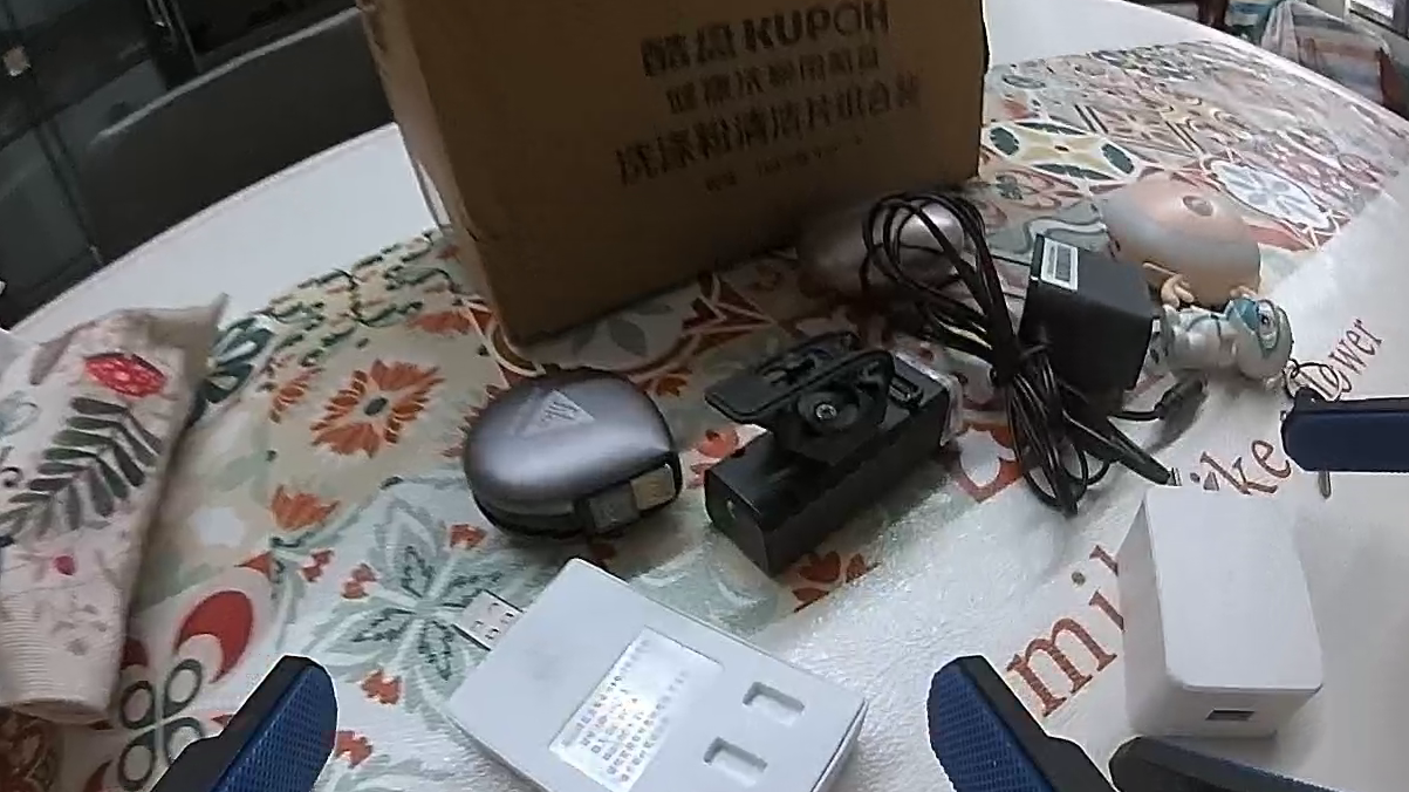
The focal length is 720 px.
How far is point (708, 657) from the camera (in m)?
0.138
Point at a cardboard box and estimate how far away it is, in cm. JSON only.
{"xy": [688, 94], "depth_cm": 20.8}
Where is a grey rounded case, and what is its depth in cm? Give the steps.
Pixel: (568, 453)
Endpoints: (463, 470), (673, 440)
Size in the image = √((673 − 463)² + (470 − 440)²) = 212 px
Actual size ≈ 5.4 cm
Distance from the camera = focal length × actual size ÷ size in the image = 720 × 5.4 ÷ 212 = 18.3 cm
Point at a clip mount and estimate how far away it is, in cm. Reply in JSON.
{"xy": [822, 453], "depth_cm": 15.9}
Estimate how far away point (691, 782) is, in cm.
12.1
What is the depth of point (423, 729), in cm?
15.6
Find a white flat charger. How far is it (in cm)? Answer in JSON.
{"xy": [654, 734], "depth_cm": 12.9}
